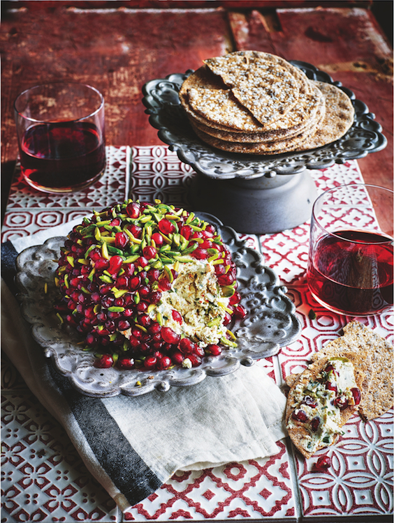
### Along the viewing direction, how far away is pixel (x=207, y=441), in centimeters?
69.4 cm

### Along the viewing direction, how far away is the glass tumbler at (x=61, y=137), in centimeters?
89.9 cm

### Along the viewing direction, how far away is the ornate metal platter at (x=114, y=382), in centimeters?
66.3 cm

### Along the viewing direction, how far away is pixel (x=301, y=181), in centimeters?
89.7 cm

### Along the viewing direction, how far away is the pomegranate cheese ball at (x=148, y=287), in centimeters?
67.5 cm

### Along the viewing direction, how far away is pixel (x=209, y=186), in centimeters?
88.8 cm

